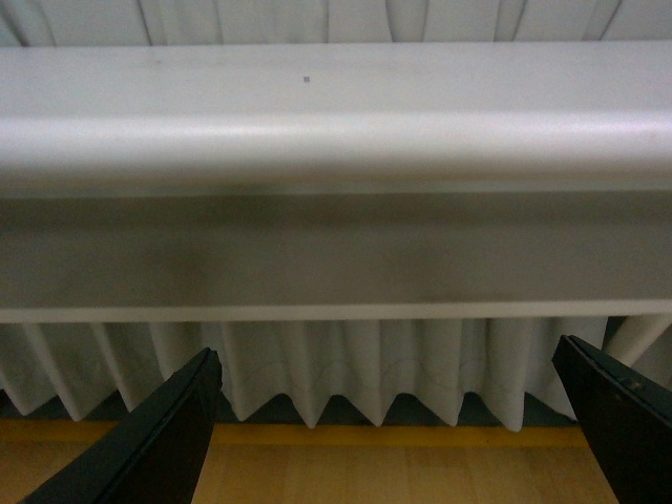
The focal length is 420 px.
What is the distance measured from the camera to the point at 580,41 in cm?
48.9

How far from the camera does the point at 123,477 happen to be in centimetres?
6.2

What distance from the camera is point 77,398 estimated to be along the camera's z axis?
800 millimetres

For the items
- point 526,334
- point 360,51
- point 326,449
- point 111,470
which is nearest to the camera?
point 111,470

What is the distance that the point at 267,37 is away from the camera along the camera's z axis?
48.3 cm

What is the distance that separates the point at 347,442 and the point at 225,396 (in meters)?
0.271

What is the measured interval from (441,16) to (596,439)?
0.518 metres

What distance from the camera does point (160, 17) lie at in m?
0.485

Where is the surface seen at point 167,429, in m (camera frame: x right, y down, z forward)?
(-0.030, 0.031, 0.074)

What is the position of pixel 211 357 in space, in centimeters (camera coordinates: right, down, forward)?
(-2.8, 2.2, 9.3)

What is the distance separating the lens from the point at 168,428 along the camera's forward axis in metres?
0.074

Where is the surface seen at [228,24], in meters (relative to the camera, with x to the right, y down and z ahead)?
(-0.122, -0.263, 0.470)

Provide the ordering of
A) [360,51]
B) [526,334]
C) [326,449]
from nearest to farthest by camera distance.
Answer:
[360,51]
[526,334]
[326,449]

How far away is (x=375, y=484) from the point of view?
755mm

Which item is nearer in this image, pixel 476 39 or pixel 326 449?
pixel 476 39

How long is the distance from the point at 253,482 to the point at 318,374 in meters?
0.226

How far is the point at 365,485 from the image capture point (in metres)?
0.753

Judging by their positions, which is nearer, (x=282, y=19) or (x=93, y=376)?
(x=282, y=19)

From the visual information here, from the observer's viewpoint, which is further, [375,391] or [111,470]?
[375,391]

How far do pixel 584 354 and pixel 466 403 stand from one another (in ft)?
2.808

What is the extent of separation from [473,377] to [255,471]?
0.450 meters

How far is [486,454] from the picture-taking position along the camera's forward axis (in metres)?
0.794
